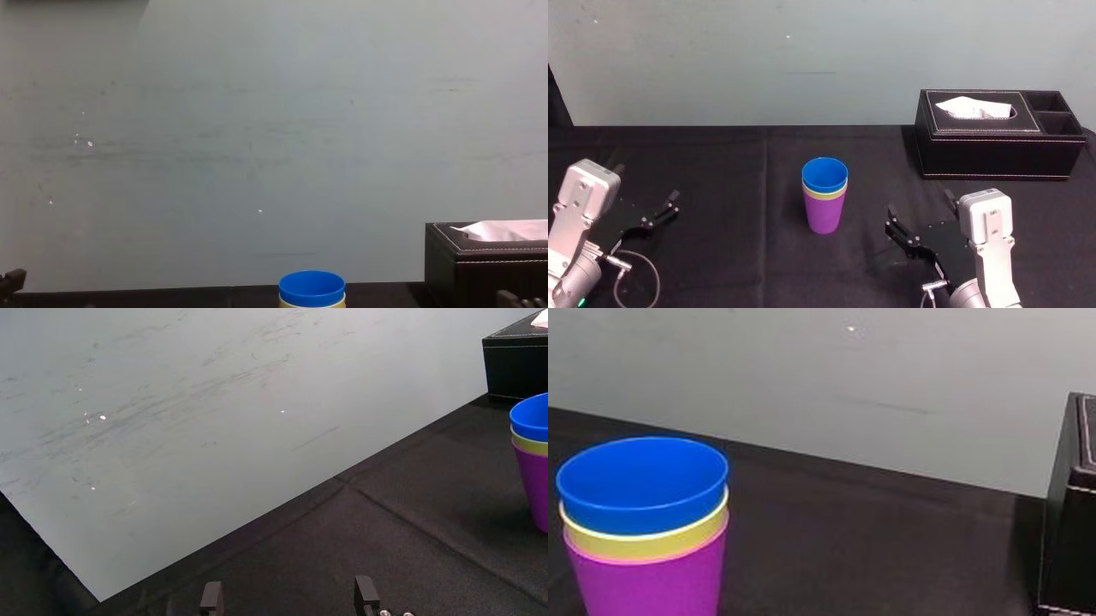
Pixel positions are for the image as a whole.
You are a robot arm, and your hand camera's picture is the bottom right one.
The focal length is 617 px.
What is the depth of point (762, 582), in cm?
35.0
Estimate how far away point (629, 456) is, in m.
0.264
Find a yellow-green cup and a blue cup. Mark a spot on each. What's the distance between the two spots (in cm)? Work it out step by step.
Yellow-green cup: at (642, 541), depth ≈ 22.0 cm
Blue cup: at (642, 482), depth ≈ 27.0 cm
Offset in the image plane ≈ 2.6 cm
Depth offset = 27.0 − 22.0 = 5.0 cm
Total distance = √(offset in the image plane² + depth offset²) = √(2.6² + 5.0²) = 5.6 cm
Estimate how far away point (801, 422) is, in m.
0.792
